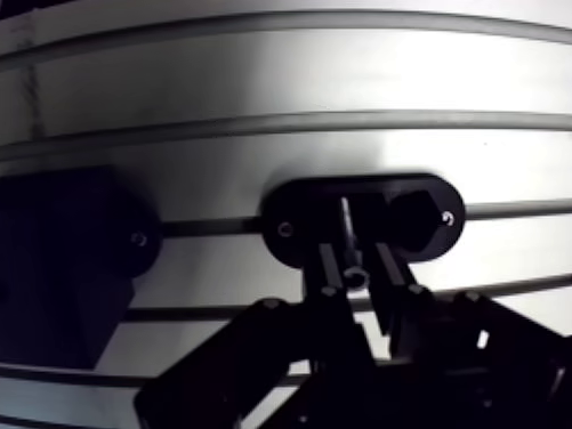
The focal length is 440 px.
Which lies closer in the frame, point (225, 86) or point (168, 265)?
point (225, 86)

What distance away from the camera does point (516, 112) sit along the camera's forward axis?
213mm

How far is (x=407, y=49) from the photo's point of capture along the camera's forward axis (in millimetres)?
198

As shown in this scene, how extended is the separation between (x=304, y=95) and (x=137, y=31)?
0.295 ft

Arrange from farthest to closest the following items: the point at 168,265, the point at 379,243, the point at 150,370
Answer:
the point at 150,370 > the point at 168,265 > the point at 379,243

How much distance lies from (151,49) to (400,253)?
0.520 feet

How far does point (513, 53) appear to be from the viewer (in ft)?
0.651

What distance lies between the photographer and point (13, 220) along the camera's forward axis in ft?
0.476

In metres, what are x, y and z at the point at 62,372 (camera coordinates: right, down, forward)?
(-0.148, 0.105, 0.250)

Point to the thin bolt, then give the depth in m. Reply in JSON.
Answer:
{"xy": [345, 217], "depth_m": 0.194}

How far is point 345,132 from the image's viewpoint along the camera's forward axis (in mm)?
209

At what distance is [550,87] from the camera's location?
0.669 ft

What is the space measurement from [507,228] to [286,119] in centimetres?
13.8

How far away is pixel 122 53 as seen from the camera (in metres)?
0.193

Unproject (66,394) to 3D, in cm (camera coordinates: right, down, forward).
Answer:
(-14.9, 12.3, 25.3)

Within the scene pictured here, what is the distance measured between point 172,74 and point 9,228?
104 mm

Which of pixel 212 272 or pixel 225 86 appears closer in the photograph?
pixel 225 86

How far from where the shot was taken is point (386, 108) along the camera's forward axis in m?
0.206
